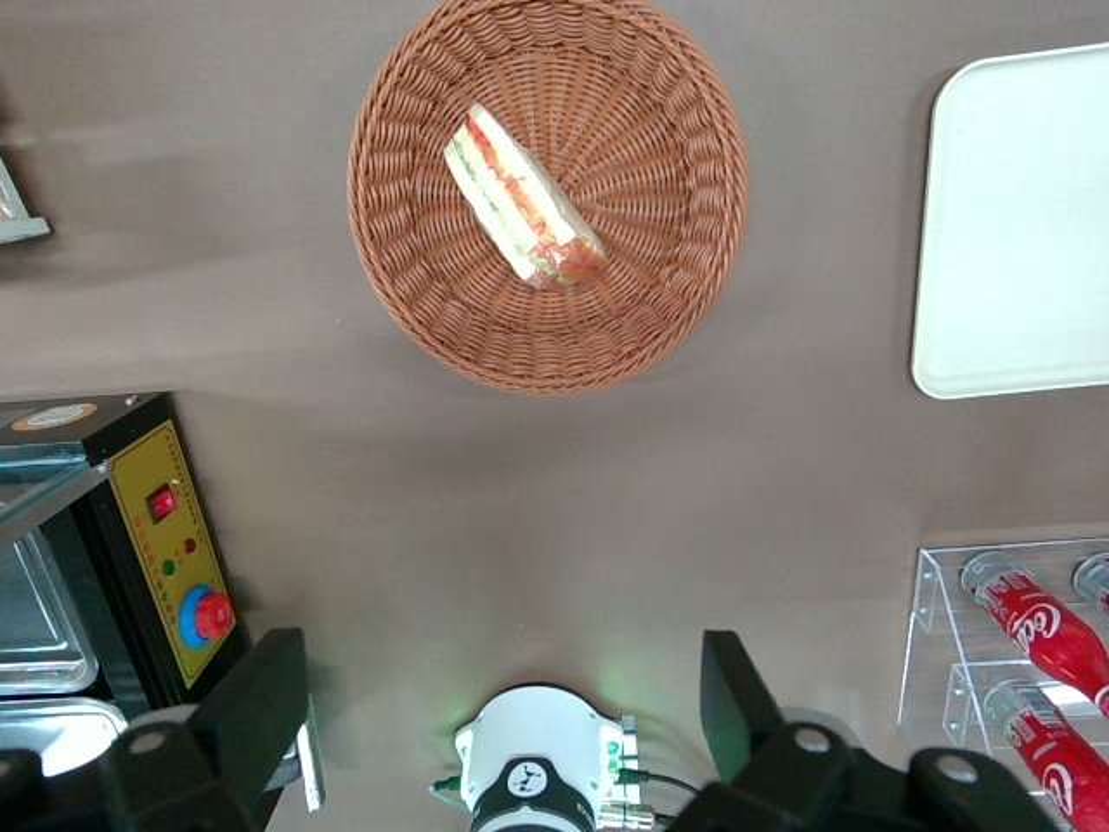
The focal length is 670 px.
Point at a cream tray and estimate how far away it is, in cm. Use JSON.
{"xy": [1023, 226], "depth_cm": 53.8}
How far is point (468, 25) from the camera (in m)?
0.457
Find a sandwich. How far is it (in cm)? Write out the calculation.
Location: (520, 200)
Edge pixels: (485, 229), (549, 179)
Apparent size = √((549 − 485)² + (229 − 179)²) = 81 px
Real size ≈ 5.4 cm
Depth = focal length × real size / apparent size = 670 × 5.4 / 81 = 44.7 cm
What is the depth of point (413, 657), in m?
0.728
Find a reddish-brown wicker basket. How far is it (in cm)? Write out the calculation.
Location: (674, 260)
Edge pixels: (347, 196), (745, 196)
Apparent size = 745 − 347 = 398 px
Real size ≈ 29.1 cm
Depth = focal length × real size / apparent size = 670 × 29.1 / 398 = 49.0 cm
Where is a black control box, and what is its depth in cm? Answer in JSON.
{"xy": [165, 538], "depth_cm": 59.1}
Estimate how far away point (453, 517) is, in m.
0.659
